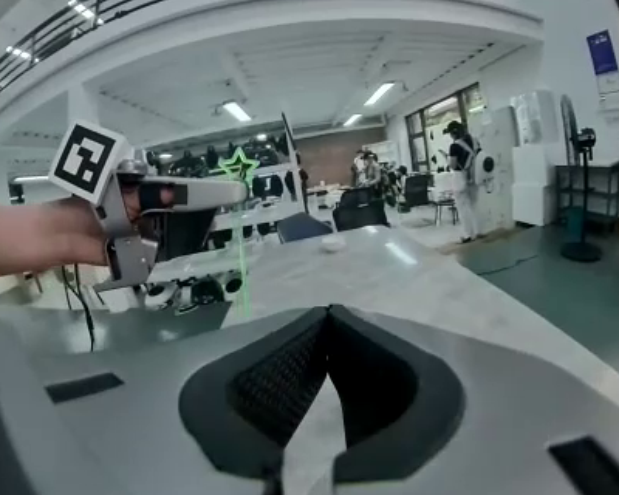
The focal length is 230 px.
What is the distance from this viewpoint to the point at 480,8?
123.1 centimetres

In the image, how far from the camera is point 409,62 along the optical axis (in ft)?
8.933

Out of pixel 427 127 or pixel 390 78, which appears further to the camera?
pixel 427 127

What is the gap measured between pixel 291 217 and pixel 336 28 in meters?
1.753

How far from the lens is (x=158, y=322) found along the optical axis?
78.10 inches

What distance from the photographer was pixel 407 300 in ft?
1.807

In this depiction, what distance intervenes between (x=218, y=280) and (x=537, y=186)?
3.762m

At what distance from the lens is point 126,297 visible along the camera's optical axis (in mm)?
2168

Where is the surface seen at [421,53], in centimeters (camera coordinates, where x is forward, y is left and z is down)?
(243.0, -164.8, -278.7)

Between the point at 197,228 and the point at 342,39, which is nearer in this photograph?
the point at 197,228

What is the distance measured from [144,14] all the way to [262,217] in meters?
2.182

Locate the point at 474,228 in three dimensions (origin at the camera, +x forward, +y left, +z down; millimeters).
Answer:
(2640, -2138, -169)

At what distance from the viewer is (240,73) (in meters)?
2.390

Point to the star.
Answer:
[239, 164]

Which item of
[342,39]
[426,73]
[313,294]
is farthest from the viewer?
[426,73]

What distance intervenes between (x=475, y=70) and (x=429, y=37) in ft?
4.350

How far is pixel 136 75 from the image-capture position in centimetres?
198.7

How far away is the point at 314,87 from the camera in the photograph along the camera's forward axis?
340.0cm
